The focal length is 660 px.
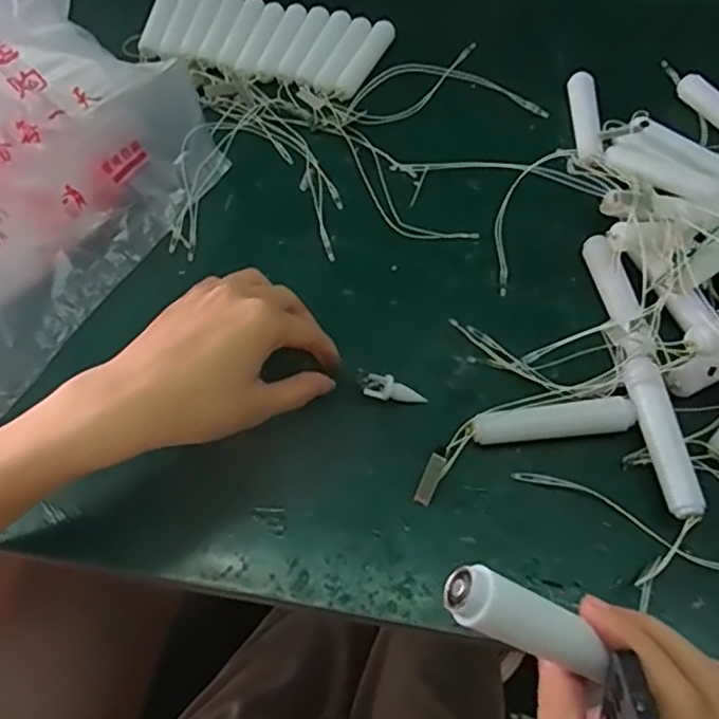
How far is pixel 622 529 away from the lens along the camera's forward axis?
0.336 metres

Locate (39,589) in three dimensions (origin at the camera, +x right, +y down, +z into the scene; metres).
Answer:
(-0.324, 0.233, 0.664)

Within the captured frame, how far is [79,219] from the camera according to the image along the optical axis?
1.374 ft

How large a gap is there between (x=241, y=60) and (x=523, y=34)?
9.52 inches

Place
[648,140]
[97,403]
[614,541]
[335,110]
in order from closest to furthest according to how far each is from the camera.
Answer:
1. [97,403]
2. [614,541]
3. [648,140]
4. [335,110]

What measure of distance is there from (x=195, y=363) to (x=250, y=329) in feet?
0.102

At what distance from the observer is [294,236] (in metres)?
0.454

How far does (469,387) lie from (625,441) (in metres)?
0.090

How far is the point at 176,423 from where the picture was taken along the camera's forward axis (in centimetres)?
30.0

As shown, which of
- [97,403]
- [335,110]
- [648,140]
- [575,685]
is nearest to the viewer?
[575,685]

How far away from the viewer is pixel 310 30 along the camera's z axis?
55.2cm

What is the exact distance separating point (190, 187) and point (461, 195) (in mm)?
194

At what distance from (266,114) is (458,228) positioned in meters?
0.182

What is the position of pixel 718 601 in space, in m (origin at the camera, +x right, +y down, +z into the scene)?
(0.177, 0.119, 0.322)

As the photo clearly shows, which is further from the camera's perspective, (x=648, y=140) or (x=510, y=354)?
(x=648, y=140)

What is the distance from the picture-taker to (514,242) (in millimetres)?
442

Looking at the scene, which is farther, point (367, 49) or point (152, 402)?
point (367, 49)

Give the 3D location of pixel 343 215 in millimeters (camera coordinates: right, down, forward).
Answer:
(-12, -102, 462)

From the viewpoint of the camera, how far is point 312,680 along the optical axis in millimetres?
617

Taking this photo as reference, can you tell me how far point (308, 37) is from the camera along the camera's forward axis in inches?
21.56

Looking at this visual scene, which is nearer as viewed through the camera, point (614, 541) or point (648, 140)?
point (614, 541)

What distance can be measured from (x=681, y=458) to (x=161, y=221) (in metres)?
0.358

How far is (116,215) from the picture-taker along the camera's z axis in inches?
16.97
